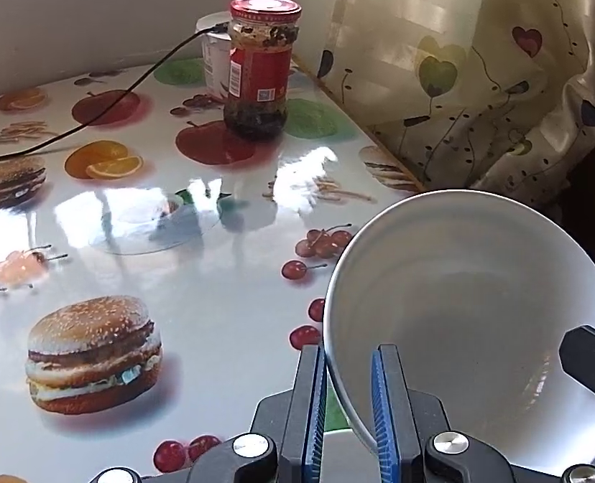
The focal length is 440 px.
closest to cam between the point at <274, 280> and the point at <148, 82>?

The point at <274, 280>.

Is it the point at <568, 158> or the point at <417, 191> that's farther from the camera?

The point at <568, 158>.

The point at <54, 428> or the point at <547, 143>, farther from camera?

The point at <547, 143>.

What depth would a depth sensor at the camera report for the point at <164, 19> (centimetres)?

Around 52.5 centimeters.

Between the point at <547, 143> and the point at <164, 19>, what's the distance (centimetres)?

Around 54.3 centimeters.

